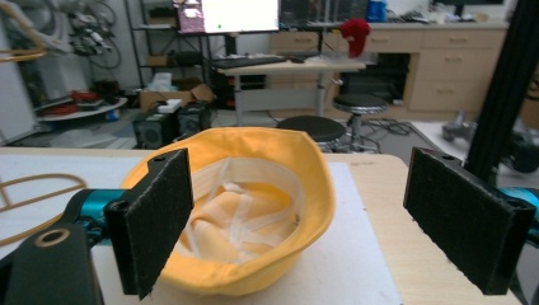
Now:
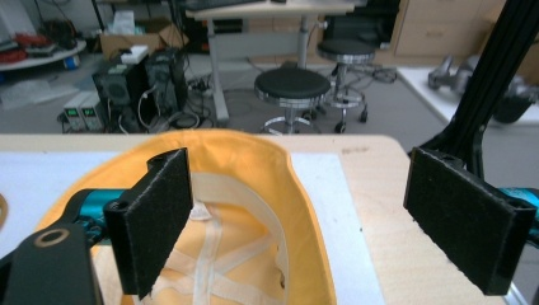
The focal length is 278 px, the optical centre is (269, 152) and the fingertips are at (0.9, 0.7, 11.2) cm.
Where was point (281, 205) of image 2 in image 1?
[303, 173]
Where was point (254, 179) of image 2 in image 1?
[280, 158]
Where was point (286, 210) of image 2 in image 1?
[307, 178]
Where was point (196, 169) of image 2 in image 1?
[234, 155]
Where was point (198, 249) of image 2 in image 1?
[234, 210]
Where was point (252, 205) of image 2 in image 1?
[278, 179]
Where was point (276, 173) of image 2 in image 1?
[298, 151]
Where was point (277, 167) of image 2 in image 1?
[298, 146]
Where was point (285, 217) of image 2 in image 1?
[306, 183]
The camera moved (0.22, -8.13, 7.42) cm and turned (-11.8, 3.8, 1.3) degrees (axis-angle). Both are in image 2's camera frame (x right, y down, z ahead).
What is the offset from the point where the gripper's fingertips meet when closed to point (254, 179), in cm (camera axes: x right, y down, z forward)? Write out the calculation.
Match in image 1: (280, 158)
Lens distortion: small
With the camera's turn undone = (280, 158) rotated by (11.8, -3.8, -1.3) degrees = (261, 100)
Shift in y = 100 - 179 = -79 px
Pixels from centre = 100 - 152 = -52 px
Depth = (focal length · move down - pixels from centre · move ahead) / shift = (278 · (-8.13) - (-52) · 7.42) / (-79) = (-2260.14 - (-385.84)) / (-79) = -1874.3 / (-79) = 23.7 cm
Right of the camera = (x - centre x) · depth / focal length = (254 - 269) · 23.7 / 278 = -1.3 cm
Down from the camera = (y - centre y) · depth / focal length = (179 - 152) · 23.7 / 278 = 2.3 cm
From the fingertips = (right, down, depth) - fingertips = (-1.3, 2.3, 23.7) - (0.9, 0.7, 11.2) = (-2.2, 1.6, 12.5) cm
Would the fingertips close on that exact spot? no
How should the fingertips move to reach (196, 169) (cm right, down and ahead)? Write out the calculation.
Match in image 1: (234, 155)
Lens distortion: small
With the camera's turn undone = (234, 155) rotated by (11.8, -3.8, -1.3) degrees = (214, 98)
Shift in y = 98 - 169 = -71 px
Pixels from centre = 98 - 152 = -54 px
Depth = (focal length · move down - pixels from centre · move ahead) / shift = (278 · (-8.13) - (-54) · 7.42) / (-71) = (-2260.14 - (-400.68)) / (-71) = -1859.46 / (-71) = 26.2 cm
Right of the camera = (x - centre x) · depth / focal length = (196 - 269) · 26.2 / 278 = -6.9 cm
Down from the camera = (y - centre y) · depth / focal length = (169 - 152) · 26.2 / 278 = 1.6 cm
From the fingertips = (right, down, depth) - fingertips = (-6.9, 1.6, 26.2) - (0.9, 0.7, 11.2) = (-7.8, 0.9, 15.0) cm
Would the fingertips close on that exact spot? no
